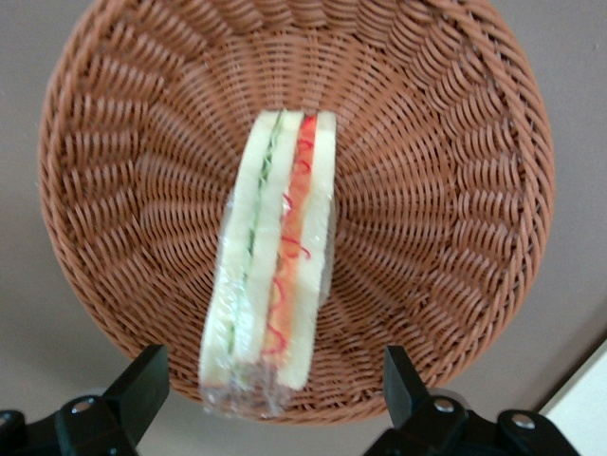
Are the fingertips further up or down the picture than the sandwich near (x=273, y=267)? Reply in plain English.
The fingertips are further down in the picture.
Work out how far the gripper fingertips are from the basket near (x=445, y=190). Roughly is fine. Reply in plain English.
Around 6 inches, I'd say.
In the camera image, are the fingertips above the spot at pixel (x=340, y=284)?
Nope.
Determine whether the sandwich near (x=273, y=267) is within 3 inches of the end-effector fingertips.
Yep
